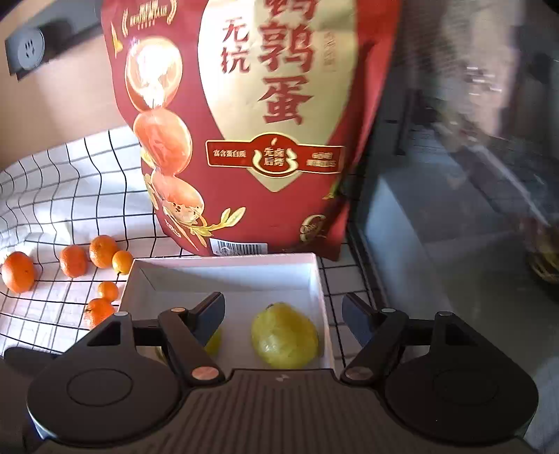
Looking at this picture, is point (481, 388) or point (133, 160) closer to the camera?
point (481, 388)

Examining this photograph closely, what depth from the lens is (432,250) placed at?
186 millimetres

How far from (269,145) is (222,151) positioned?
0.042 metres

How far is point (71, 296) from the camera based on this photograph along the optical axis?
0.940 feet

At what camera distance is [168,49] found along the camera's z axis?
0.522ft

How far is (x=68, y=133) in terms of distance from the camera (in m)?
0.274

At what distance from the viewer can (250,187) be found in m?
0.236

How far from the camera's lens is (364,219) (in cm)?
30.5

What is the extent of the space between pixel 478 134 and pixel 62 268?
0.519 meters

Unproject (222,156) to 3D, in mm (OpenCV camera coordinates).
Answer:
(-52, -70, 218)

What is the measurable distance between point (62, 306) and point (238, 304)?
275 mm

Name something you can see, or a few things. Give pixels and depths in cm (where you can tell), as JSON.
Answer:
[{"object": "dark glass-fronted appliance", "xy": [472, 175]}, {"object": "wall socket", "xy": [30, 49]}, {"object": "white box", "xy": [224, 265], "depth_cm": 26.2}, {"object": "tall red snack bag", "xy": [252, 122], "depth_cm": 19.4}]

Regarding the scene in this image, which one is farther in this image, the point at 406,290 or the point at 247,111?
the point at 406,290

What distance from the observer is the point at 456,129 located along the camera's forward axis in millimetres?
190

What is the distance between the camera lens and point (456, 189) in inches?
8.30

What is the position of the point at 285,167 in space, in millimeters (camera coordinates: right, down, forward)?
(3, -58, 219)

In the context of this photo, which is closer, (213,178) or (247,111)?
(247,111)

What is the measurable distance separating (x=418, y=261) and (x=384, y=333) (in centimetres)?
14.6
